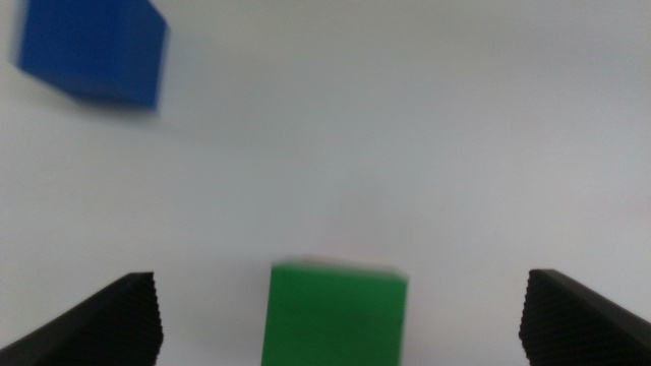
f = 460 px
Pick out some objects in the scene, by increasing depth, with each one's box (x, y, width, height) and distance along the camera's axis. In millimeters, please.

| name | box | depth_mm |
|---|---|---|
| green cube | [261, 260, 147, 106] | 162 |
| blue cube | [17, 0, 150, 109] | 204 |

